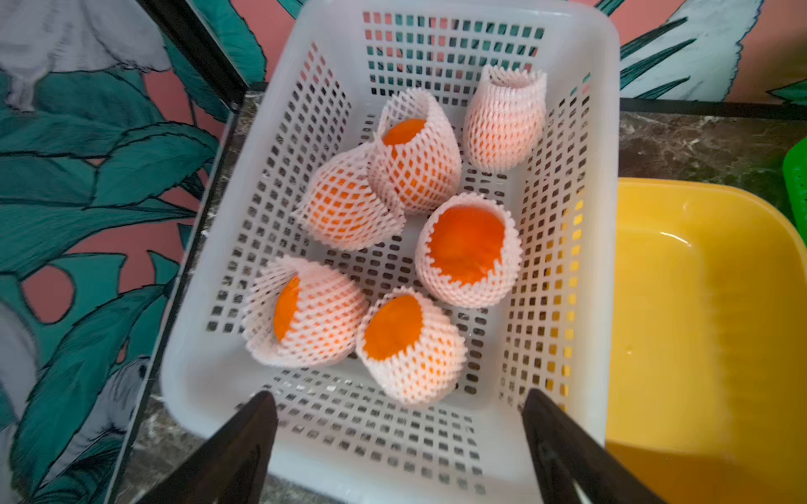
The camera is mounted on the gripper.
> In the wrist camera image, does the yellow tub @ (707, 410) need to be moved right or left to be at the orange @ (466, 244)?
Left
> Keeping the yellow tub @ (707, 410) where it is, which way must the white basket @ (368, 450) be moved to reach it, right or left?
Right
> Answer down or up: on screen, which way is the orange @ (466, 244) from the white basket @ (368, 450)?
Up
